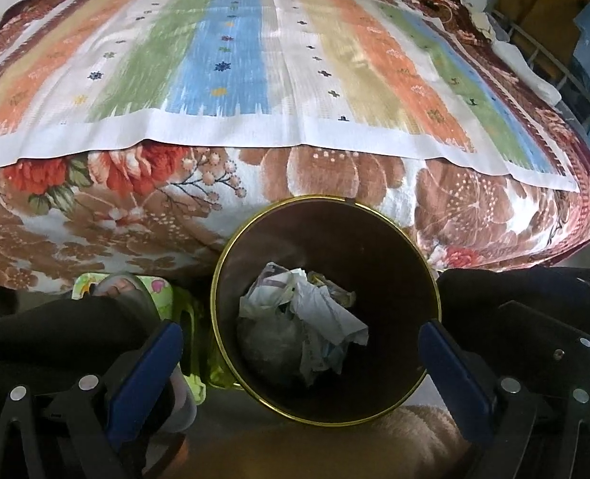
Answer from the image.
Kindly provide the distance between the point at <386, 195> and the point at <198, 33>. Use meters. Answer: around 0.406 meters
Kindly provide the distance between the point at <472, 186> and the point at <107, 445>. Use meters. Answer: around 0.447 meters
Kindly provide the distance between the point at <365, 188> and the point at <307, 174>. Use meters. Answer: around 0.070 meters
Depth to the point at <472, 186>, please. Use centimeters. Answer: around 35.6 centimeters
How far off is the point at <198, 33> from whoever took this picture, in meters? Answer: around 0.385 meters
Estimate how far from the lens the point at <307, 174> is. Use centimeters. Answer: around 30.5 centimeters
